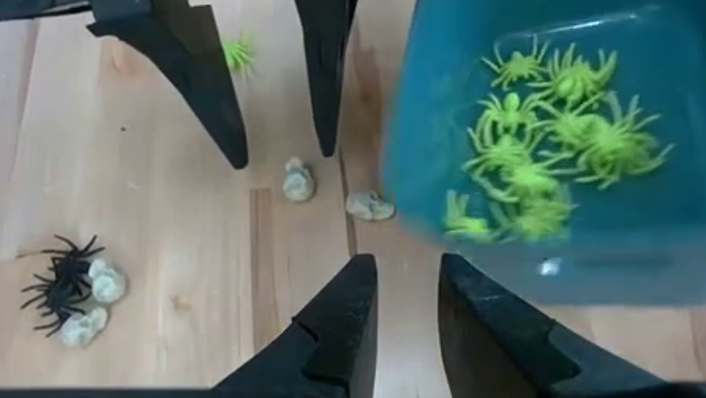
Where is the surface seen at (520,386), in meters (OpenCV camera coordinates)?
(0.021, 0.024, 0.064)

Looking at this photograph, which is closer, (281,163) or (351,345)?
(351,345)

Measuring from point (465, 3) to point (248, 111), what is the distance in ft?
0.370

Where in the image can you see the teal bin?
[608,258]

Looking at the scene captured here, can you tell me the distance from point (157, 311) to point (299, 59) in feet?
0.448

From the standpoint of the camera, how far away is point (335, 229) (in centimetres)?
22.1

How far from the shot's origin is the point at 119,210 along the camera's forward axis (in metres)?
0.248

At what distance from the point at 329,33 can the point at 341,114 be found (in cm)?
5.4

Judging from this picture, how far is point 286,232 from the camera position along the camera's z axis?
225 mm

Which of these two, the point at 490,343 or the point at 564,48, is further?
the point at 564,48

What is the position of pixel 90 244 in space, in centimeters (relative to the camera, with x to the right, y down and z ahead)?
(-12.2, 2.1, 24.2)

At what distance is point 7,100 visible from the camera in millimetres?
292

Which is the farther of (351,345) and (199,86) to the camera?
(199,86)

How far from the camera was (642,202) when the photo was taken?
7.48 inches

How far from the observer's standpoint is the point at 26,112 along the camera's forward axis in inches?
11.22

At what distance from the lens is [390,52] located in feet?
0.815

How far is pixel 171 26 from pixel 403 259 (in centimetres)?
12.6

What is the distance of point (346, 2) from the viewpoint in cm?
18.4
